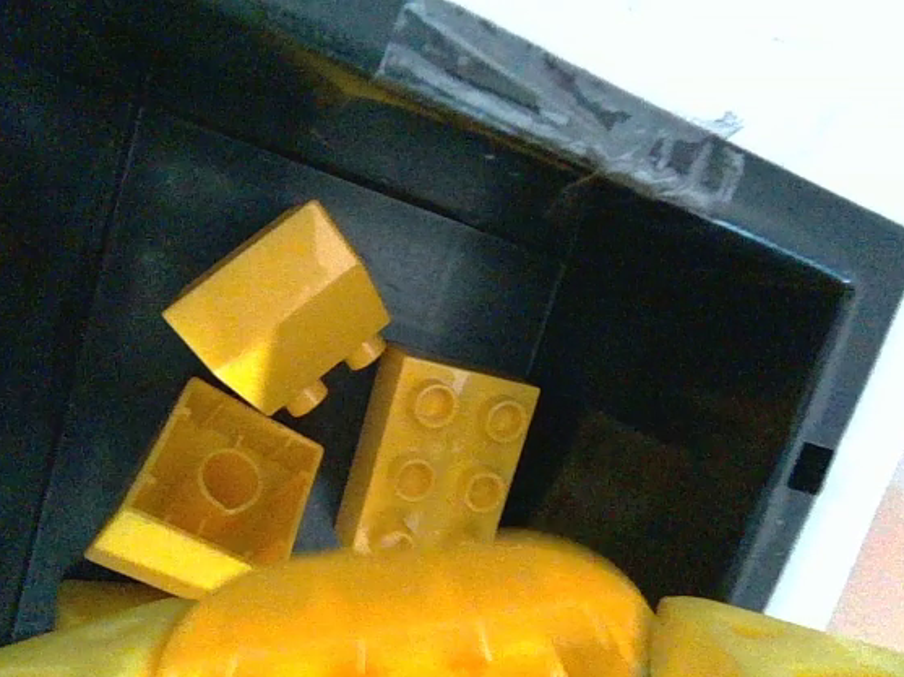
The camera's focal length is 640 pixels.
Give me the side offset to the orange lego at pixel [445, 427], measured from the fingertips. About 0.4 cm right, I think.
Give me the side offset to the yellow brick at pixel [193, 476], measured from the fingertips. About 4.7 cm left, I think.
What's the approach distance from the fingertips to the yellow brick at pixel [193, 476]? 3.9 cm along the approach axis.
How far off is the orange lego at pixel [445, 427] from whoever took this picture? Depth: 13.6 cm.
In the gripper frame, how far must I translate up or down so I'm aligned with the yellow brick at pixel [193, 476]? The yellow brick at pixel [193, 476] is 0.1 cm up.
